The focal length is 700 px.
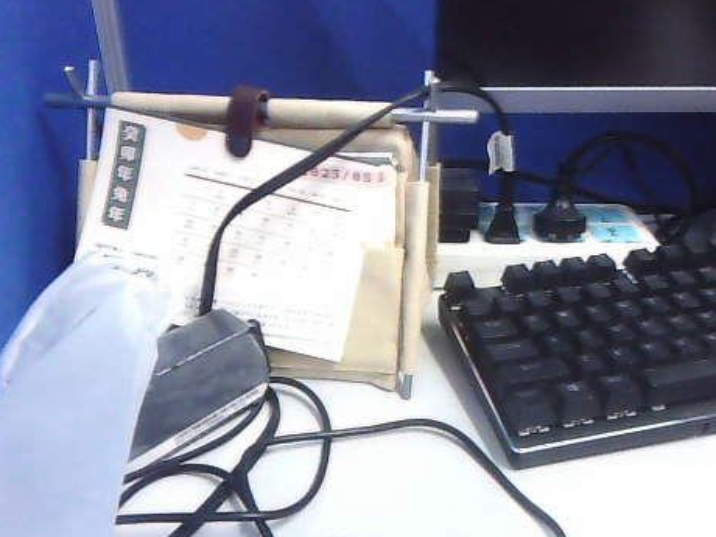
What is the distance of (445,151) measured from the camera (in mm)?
550

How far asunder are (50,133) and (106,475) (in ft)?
0.683

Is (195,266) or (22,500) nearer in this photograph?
(22,500)

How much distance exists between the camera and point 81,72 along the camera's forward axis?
0.449 metres

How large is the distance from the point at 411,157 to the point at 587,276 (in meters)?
0.138

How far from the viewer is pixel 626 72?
43.2 centimetres

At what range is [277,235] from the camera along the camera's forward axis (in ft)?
1.308

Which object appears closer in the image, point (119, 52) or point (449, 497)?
point (449, 497)

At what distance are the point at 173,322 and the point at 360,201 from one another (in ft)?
0.404

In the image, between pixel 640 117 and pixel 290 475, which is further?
pixel 640 117

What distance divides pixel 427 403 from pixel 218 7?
32.2cm

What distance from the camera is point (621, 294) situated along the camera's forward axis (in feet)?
1.350

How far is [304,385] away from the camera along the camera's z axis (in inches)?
15.66

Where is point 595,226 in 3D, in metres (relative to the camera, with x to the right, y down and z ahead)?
(0.181, -0.032, 0.526)

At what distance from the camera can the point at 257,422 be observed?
0.381m

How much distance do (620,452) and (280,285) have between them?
0.659 ft

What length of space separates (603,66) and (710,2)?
0.234ft

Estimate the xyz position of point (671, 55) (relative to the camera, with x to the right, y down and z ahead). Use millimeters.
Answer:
(195, -133, 427)

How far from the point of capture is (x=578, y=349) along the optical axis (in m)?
0.377

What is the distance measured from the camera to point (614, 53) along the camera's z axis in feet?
1.398

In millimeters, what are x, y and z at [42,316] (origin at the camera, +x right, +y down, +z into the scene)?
(-147, 23, 347)
